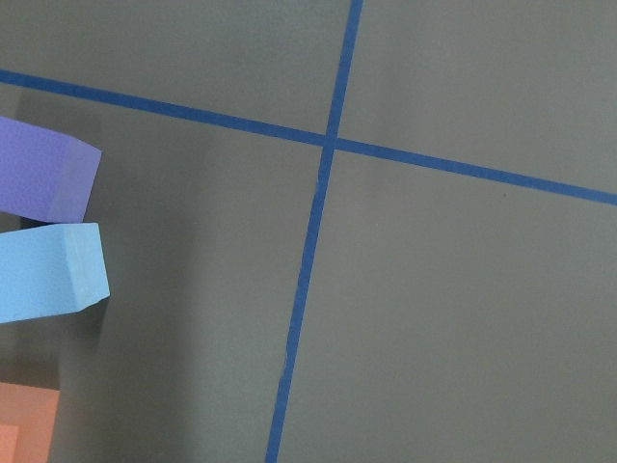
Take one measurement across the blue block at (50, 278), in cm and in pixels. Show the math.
Real size ≈ 6.1 cm
Opposite edges: (43, 225), (56, 315)
Size in pixels = √((56 - 43)² + (315 - 225)²) = 91 px
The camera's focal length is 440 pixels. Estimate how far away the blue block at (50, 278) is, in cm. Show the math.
Distance from the camera = focal length · real size / size in pixels = 440 · 6.1 / 91 = 29.5 cm
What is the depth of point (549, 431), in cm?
40.9
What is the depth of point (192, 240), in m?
0.367
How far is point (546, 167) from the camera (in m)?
0.401
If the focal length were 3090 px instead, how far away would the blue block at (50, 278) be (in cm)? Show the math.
Distance from the camera = focal length · real size / size in pixels = 3090 · 6.1 / 91 = 207.1 cm
